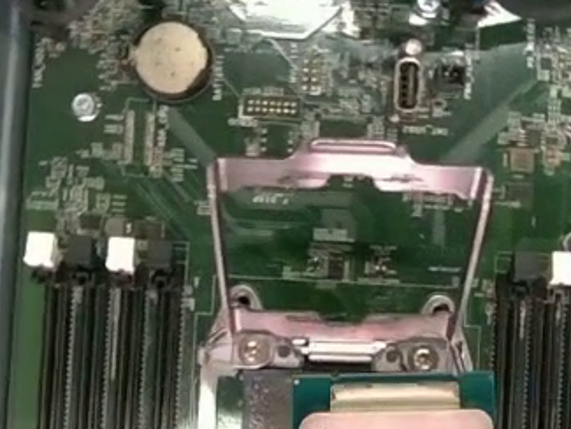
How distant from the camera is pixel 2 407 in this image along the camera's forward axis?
0.200m

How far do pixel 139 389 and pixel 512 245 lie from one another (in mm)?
112

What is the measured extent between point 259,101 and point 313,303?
59 millimetres

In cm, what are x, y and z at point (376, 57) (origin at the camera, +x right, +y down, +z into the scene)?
(2.7, -4.5, 19.9)

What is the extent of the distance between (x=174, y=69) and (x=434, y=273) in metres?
0.092

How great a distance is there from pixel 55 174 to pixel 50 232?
0.016m

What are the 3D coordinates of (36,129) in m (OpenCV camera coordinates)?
(-0.070, -0.024, 0.203)

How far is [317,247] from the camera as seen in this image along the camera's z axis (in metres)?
0.198

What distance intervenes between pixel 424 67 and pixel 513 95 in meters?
0.028

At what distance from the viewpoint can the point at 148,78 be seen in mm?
195

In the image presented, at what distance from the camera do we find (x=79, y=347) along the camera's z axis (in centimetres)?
19.8

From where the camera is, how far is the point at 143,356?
198 mm

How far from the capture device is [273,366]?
0.634 feet

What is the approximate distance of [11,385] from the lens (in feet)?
0.655

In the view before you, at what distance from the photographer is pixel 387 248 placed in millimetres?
197

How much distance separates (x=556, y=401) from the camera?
0.189 metres

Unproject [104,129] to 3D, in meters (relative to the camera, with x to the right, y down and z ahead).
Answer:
(-0.051, -0.024, 0.202)

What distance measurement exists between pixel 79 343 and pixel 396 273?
3.54 inches
